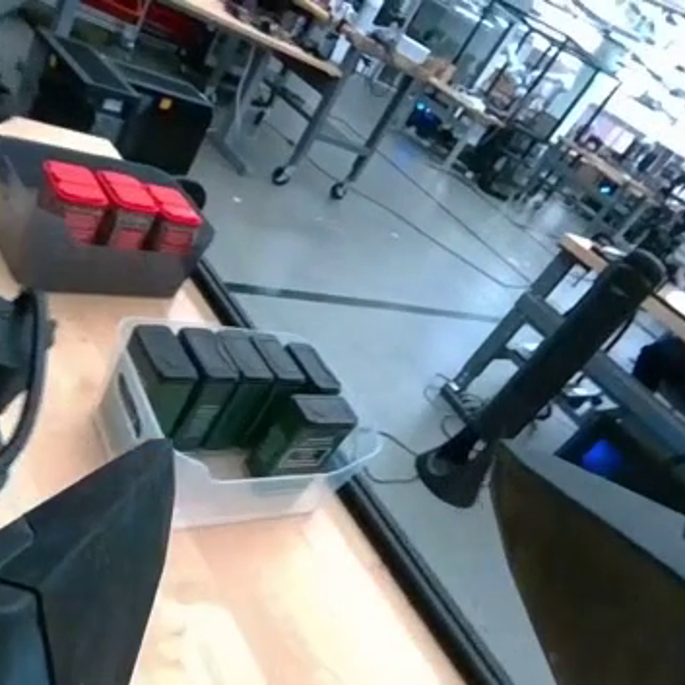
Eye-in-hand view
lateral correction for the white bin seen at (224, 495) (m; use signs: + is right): -0.04
